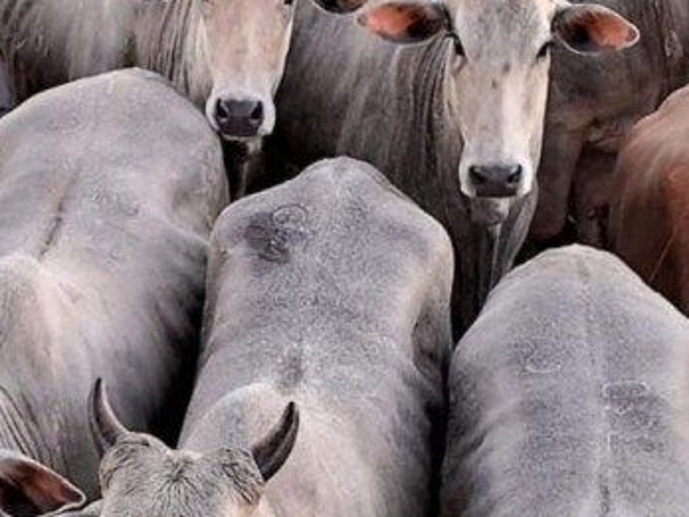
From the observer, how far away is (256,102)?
21.1ft

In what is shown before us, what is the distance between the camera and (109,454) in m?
4.14

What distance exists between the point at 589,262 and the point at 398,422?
29.4 inches

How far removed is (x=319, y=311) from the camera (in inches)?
211

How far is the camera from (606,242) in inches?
271

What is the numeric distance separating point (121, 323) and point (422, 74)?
1.59 meters

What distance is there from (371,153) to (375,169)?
519 mm

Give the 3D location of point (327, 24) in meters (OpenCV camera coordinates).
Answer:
(-0.06, -0.82, 7.19)

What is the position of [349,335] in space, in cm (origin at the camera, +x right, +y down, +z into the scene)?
(1, 20, 534)

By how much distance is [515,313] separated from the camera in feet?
17.9

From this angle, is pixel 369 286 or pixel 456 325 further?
pixel 456 325

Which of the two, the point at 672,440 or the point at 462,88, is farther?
the point at 462,88

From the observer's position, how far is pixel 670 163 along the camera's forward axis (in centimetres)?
618

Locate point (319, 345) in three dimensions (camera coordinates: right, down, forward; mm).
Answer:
(-64, 221, 5250)

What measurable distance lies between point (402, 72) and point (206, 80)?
2.12ft

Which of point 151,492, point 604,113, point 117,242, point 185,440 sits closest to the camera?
point 151,492

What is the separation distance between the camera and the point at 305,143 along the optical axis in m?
7.15

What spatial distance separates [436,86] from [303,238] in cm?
120

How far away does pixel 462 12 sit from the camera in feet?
20.7

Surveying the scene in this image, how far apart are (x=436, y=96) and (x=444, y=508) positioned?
1.81 meters

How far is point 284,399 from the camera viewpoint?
4975 millimetres

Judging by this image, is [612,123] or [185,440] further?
[612,123]

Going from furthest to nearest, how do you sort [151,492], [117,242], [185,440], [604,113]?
[604,113]
[117,242]
[185,440]
[151,492]
